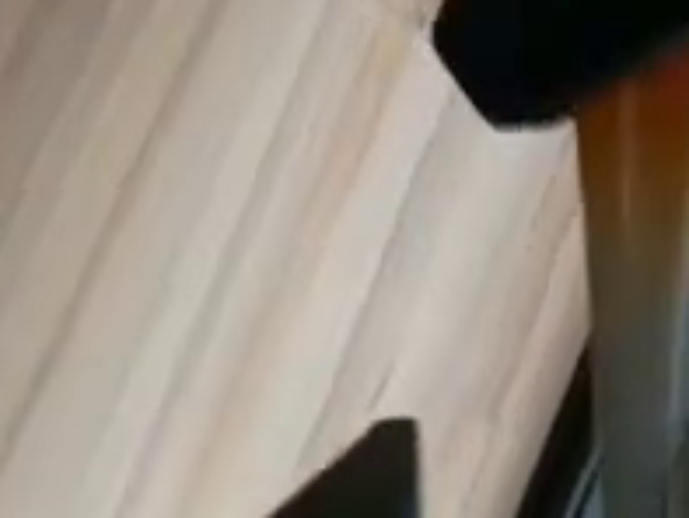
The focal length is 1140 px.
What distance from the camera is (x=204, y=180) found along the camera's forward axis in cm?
27.6

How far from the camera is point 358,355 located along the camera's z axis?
0.335 meters

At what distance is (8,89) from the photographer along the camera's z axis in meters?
0.234

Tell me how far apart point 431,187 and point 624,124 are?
0.247 metres

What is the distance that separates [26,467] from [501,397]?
7.31 inches

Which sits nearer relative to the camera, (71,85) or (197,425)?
(71,85)

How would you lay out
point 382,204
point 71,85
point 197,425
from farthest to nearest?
point 382,204 → point 197,425 → point 71,85

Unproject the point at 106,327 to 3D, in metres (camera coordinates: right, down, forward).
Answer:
(-0.054, 0.016, 0.266)

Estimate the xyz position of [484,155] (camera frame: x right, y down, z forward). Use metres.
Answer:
(0.045, -0.032, 0.355)

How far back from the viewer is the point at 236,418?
30.4 cm

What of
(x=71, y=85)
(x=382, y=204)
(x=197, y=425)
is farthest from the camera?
(x=382, y=204)

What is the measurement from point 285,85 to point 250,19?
0.79 inches

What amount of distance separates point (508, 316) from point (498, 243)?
3.0cm

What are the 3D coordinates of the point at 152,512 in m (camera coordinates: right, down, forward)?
(-0.048, 0.064, 0.291)

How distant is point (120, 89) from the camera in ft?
0.829

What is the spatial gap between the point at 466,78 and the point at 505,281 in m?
0.288

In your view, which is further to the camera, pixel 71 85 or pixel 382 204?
pixel 382 204

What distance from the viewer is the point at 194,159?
272 mm

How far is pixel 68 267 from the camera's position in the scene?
25.5 cm

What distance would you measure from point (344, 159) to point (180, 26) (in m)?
0.066

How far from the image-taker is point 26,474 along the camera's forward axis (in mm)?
261

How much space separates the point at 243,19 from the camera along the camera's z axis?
0.272 metres
